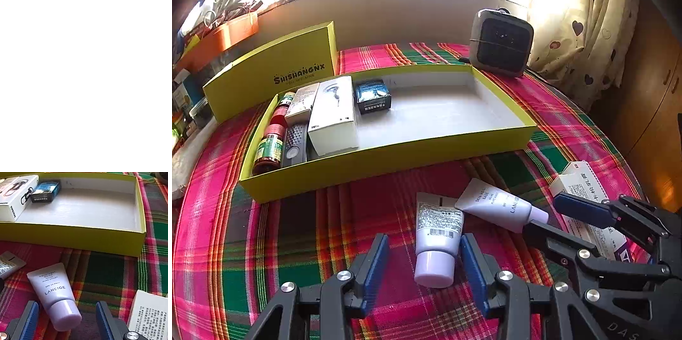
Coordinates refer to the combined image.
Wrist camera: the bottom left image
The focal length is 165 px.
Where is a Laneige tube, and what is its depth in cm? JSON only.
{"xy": [55, 294], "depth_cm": 12.5}
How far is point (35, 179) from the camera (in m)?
0.255
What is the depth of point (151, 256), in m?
0.164
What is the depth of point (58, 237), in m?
0.173
